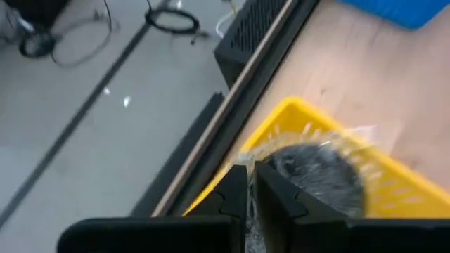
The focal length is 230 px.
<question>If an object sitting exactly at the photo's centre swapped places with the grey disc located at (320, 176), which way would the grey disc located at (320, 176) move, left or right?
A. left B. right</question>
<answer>A</answer>
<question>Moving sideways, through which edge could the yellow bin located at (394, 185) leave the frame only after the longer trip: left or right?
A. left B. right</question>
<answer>A</answer>
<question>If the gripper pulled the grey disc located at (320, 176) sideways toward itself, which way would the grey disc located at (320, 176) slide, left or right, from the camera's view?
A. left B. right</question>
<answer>A</answer>
